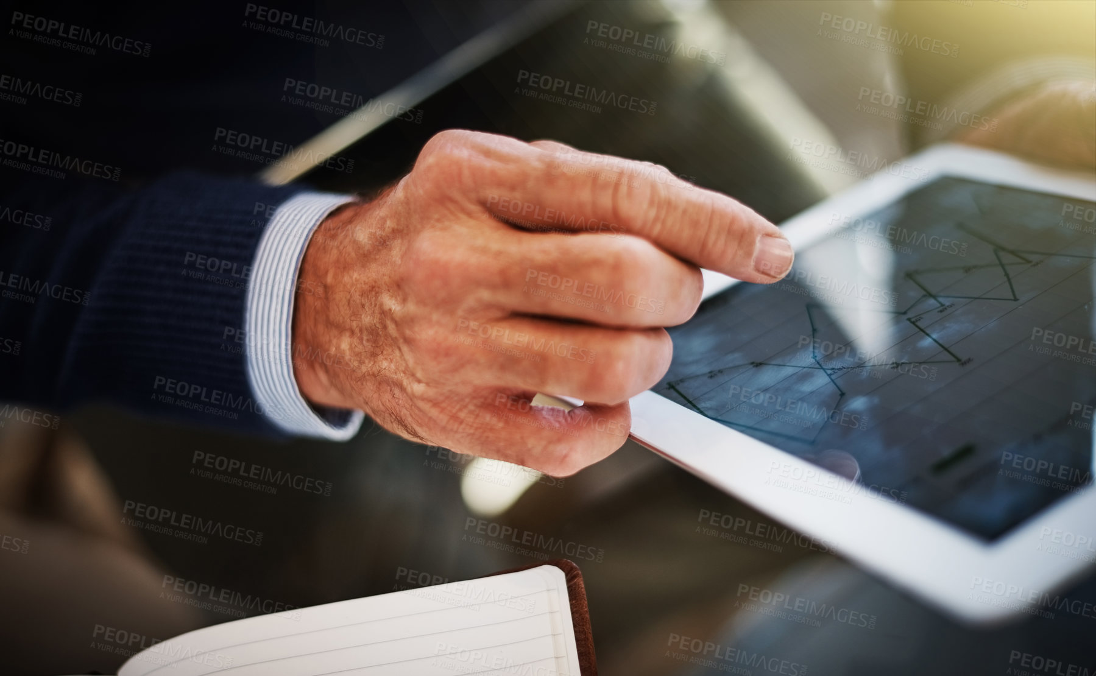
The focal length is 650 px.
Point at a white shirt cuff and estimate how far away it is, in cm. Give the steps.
Pixel: (279, 320)
Edges: (284, 204), (290, 432)
Apparent span = √((290 - 284)² + (432 - 204)²) = 228 px
Real span ≈ 7.8 cm
Distance from the camera = focal length × real span / apparent span = 650 × 7.8 / 228 = 22.2 cm
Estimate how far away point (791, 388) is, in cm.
20.1
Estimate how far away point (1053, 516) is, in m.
0.196
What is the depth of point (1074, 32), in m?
0.212
